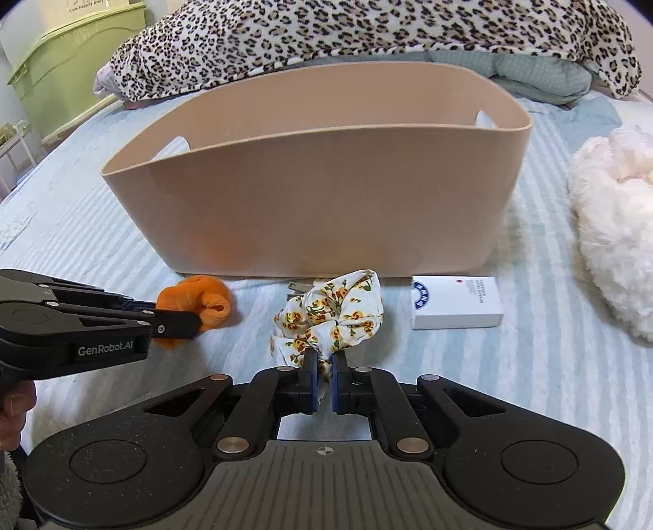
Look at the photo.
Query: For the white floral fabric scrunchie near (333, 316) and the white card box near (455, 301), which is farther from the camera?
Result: I think the white card box.
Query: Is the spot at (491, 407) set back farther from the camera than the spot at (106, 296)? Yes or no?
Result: No.
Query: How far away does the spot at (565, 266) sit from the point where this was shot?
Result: It's roughly 195 mm from the lens.
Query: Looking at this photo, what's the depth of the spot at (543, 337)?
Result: It's 168 mm away.
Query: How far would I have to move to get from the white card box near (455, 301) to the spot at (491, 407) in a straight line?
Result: About 121 mm apart.
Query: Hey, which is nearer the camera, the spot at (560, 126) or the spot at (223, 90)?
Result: That would be the spot at (223, 90).
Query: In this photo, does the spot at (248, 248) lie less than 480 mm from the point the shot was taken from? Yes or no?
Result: Yes.
